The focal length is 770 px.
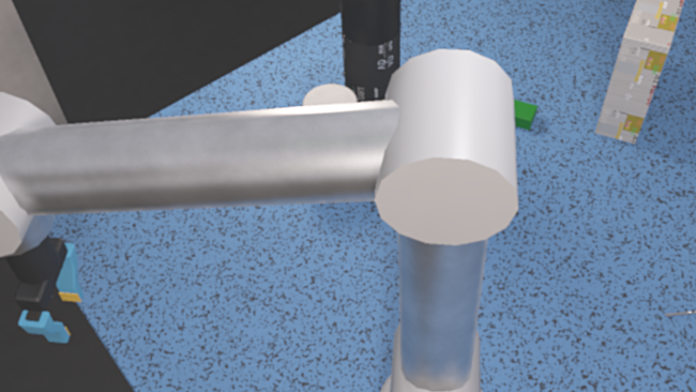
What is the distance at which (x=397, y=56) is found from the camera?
3.807ft

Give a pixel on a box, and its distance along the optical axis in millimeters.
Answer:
(642, 53), 1059 millimeters

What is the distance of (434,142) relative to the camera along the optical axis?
0.494 m

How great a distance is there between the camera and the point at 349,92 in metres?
1.121

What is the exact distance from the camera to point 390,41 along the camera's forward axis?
1.120m

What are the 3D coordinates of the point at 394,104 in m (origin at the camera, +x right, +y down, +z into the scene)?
(0.033, -0.065, 0.544)

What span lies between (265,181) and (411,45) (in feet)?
2.797

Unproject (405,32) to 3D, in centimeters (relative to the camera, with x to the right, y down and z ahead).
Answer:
(10.1, -29.0, 136.8)

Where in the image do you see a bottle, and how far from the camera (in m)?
[369, 19], 1.078 m

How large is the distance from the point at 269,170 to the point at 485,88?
0.527ft

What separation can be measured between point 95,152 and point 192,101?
2.373ft

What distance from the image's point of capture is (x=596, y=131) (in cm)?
119.4

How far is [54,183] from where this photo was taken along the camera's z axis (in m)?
0.581

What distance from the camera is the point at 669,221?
1.091 meters

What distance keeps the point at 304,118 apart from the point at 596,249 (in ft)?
2.125

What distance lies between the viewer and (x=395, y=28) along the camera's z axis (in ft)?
3.647
